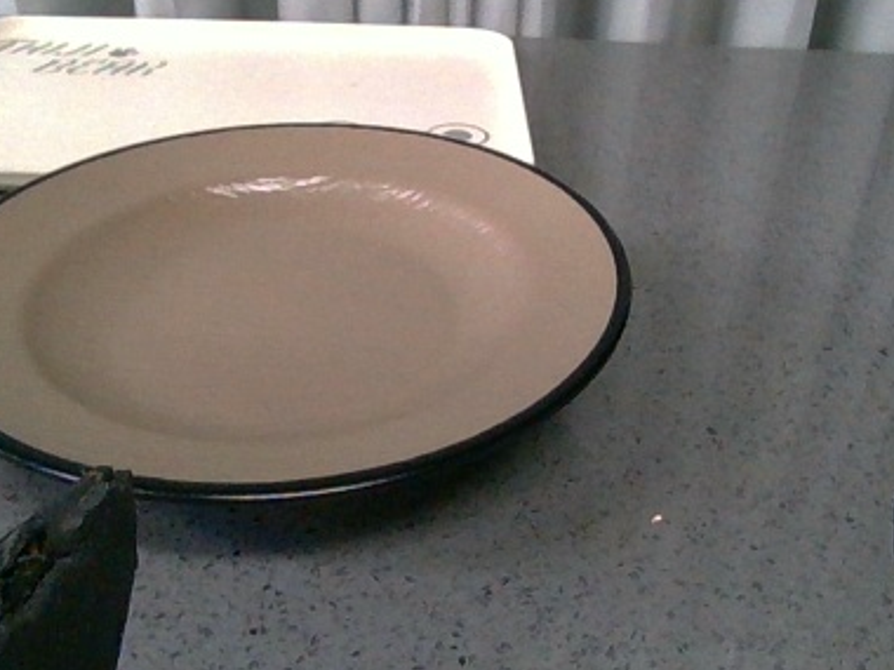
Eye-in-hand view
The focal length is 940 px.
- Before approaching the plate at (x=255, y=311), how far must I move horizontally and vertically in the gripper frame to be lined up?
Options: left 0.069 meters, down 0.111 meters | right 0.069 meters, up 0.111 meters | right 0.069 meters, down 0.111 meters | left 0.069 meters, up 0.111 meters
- left 0.069 meters, down 0.111 meters
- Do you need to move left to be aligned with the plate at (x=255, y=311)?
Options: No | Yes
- Yes
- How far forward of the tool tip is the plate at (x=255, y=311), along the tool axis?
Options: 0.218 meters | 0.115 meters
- 0.218 meters
